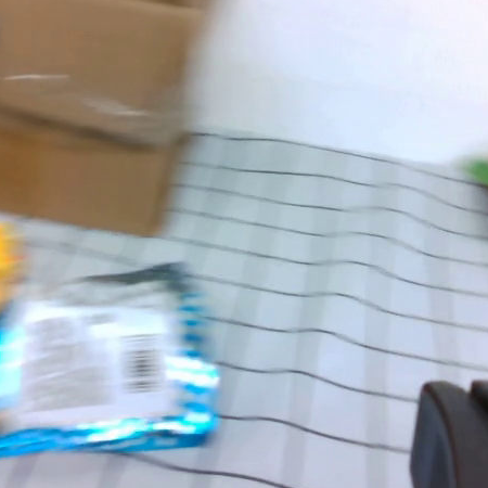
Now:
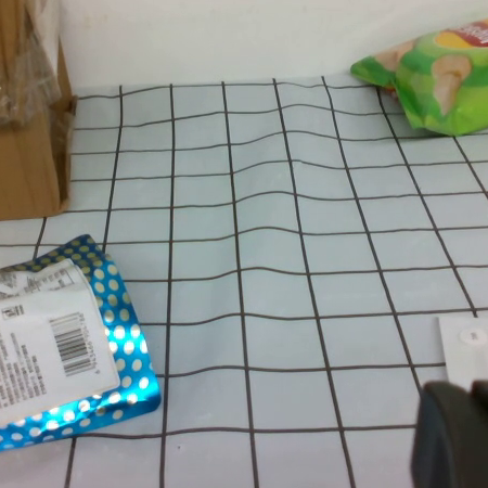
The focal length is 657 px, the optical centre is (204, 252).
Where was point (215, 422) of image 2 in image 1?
[257, 471]
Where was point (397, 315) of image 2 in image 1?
hidden
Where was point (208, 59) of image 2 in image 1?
[320, 122]
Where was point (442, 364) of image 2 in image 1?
out of view
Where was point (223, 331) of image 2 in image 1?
[283, 385]
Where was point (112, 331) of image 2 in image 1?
[184, 360]
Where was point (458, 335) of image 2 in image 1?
out of view
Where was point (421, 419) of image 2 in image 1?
on the gripper
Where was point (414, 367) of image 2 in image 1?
hidden
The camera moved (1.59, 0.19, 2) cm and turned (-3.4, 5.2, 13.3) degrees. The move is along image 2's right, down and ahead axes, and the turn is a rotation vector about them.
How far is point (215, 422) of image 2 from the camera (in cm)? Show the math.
Match in image 1: (257, 471)
Lens distortion: small
Without the rotation = (257, 471) rotated by (3.4, -5.2, -13.3) degrees = (241, 417)
Parallax in x = 241 - 215 = 26 px
Pixels from centre = 241 - 204 = 37 px
Depth = (focal length * move right - pixels from centre * move ahead) / parallax = (657 * 1.59 - 37 * 2) / 26 = (1044.63 - 74) / 26 = 970.63 / 26 = 37.3 cm
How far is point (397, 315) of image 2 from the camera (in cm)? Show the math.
Match in image 1: hidden, so can't triangulate
Depth by eye ≈ 43.8 cm
